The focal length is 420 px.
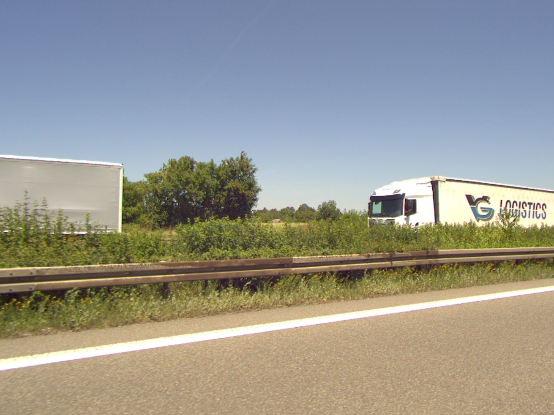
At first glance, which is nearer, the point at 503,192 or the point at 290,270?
the point at 290,270

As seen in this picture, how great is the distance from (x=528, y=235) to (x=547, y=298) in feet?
19.0

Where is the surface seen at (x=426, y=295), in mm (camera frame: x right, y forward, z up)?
(2683, 7571, -1521)

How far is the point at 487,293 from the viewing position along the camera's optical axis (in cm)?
801

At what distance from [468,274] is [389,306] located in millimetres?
3907

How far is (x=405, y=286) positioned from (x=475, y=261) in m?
3.26

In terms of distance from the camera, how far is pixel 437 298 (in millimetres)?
7430

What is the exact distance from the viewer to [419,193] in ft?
73.2

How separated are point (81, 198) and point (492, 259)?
1500 centimetres

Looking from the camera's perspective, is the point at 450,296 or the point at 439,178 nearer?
the point at 450,296

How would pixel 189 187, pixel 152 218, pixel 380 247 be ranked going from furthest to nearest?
1. pixel 189 187
2. pixel 152 218
3. pixel 380 247

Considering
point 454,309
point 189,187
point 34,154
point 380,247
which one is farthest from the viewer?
point 189,187

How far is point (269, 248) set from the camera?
321 inches

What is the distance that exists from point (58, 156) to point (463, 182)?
21026 mm

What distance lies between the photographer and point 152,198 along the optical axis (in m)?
18.5

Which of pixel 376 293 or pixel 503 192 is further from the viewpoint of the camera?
pixel 503 192

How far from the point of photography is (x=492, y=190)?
25718 mm

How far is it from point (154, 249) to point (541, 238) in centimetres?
1149

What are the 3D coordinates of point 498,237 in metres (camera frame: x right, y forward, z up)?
(6.07, 11.65, -0.78)

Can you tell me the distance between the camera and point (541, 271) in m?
11.2

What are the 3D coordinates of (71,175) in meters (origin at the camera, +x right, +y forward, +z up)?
(-8.41, 16.71, 1.26)

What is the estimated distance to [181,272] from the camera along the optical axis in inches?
248

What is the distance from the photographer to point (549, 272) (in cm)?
1121
